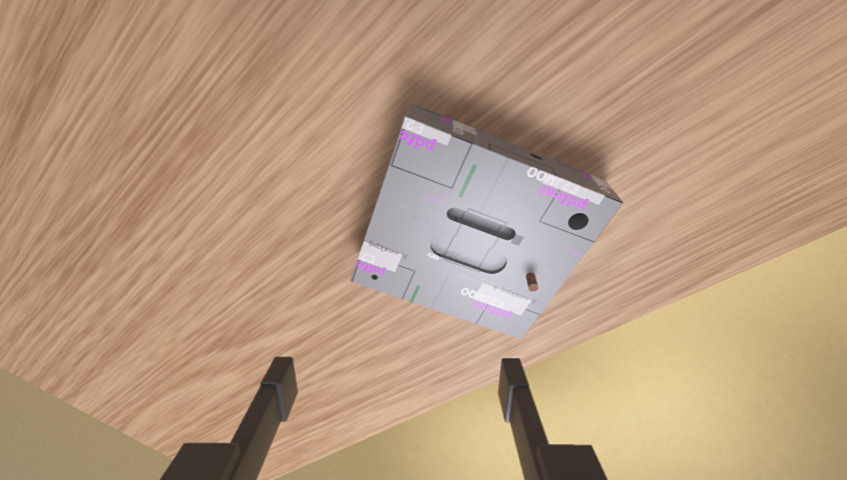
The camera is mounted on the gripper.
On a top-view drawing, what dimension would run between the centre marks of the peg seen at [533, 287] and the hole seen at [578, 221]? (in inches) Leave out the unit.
2
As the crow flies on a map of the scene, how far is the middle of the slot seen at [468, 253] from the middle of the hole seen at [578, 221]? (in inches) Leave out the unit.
3
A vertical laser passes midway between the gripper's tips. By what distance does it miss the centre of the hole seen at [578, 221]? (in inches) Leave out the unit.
4
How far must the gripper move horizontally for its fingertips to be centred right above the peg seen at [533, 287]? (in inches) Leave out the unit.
3
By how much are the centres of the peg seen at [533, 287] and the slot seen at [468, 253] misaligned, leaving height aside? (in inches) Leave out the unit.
2
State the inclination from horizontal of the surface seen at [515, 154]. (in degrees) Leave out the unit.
90
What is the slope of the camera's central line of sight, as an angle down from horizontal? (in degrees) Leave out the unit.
58
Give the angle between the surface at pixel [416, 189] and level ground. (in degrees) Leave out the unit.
0
